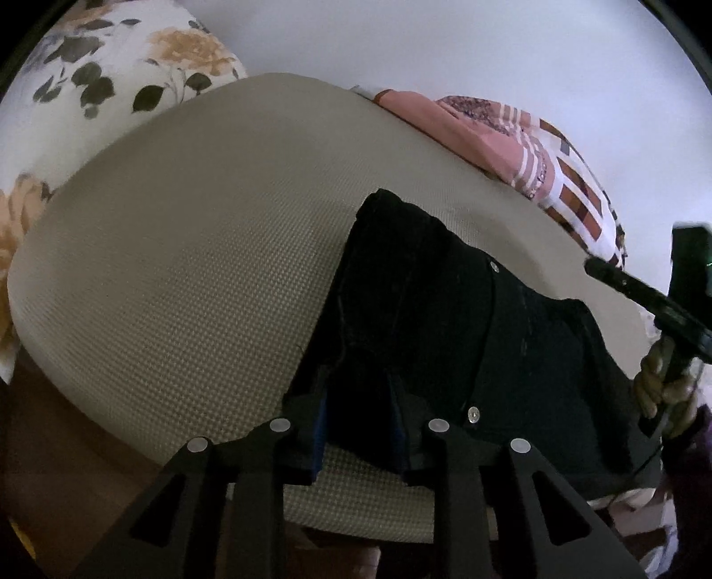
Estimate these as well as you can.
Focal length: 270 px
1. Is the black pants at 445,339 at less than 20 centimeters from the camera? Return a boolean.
true
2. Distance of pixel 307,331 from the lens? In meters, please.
Somewhere near 0.158 meters.
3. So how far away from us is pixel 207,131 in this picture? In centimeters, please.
The depth is 22.4 centimeters.
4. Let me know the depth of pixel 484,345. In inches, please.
It's about 6.2 inches away.
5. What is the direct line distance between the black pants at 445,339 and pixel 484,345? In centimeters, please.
Around 2.9 centimeters, point to point.
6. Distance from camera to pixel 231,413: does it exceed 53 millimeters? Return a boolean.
true
